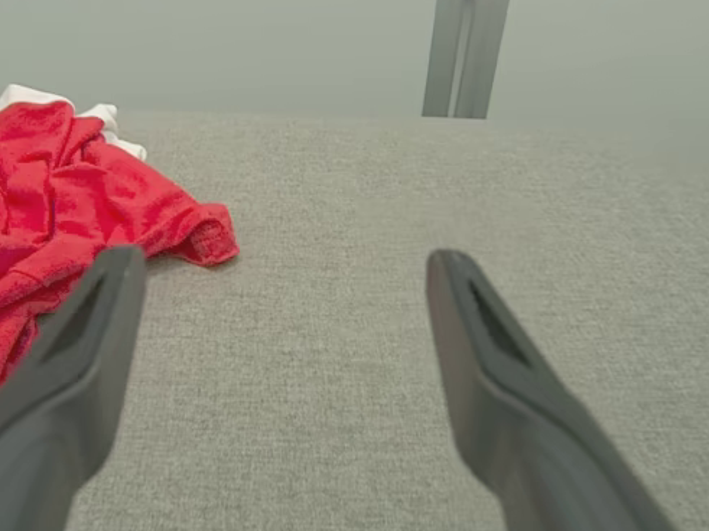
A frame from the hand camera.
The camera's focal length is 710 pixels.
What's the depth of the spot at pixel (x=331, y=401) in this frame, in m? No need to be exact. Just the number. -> 0.27
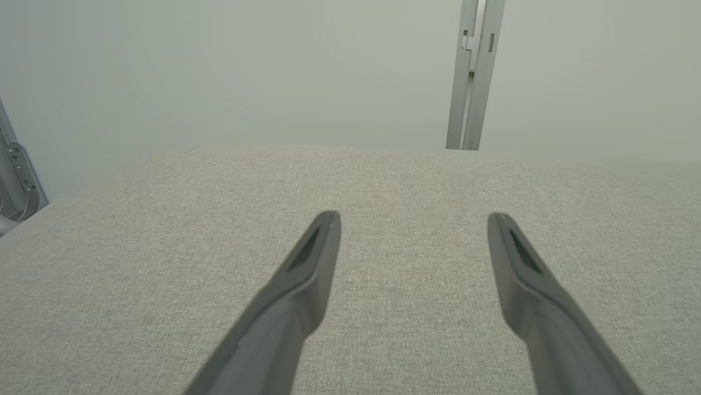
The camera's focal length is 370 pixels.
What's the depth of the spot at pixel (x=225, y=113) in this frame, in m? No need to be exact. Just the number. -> 0.86
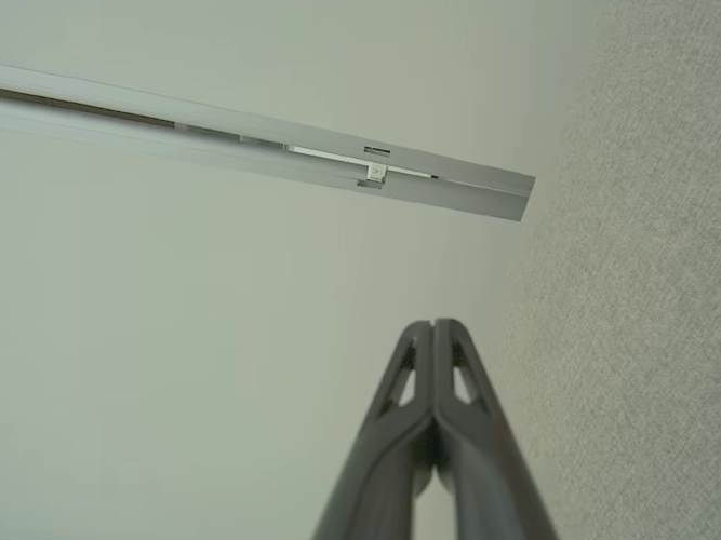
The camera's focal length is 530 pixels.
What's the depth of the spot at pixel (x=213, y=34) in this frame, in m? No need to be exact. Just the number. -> 0.68
